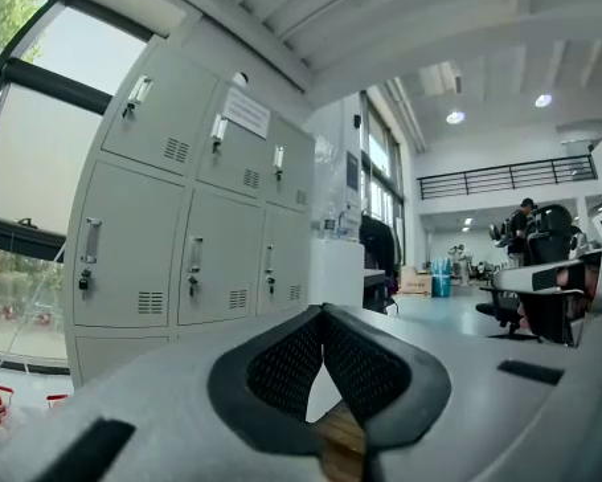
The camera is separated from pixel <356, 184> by 240 cm.
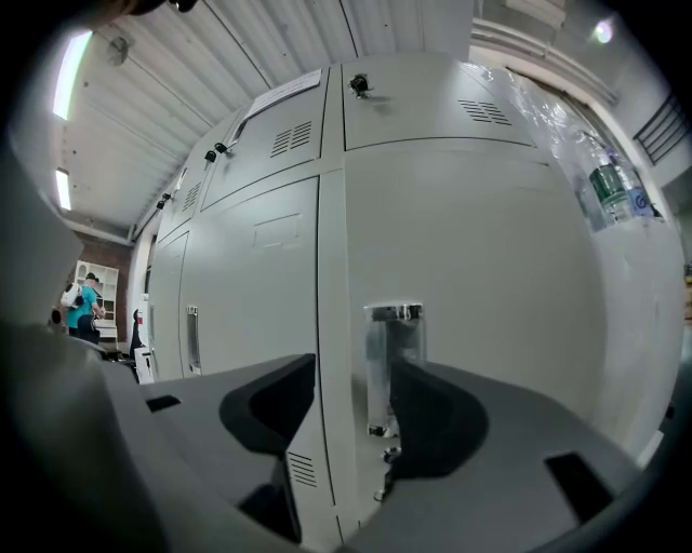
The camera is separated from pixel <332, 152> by 17 cm.
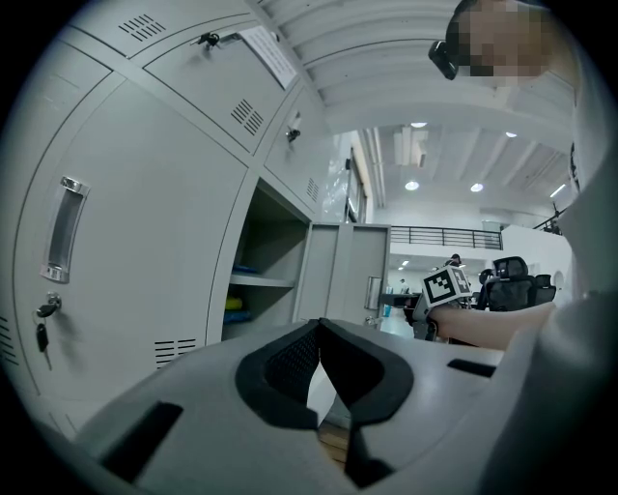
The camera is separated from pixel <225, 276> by 23 cm.
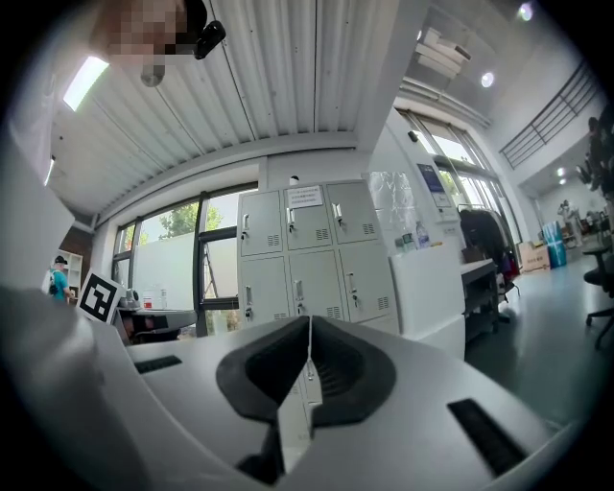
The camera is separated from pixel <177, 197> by 171 cm.
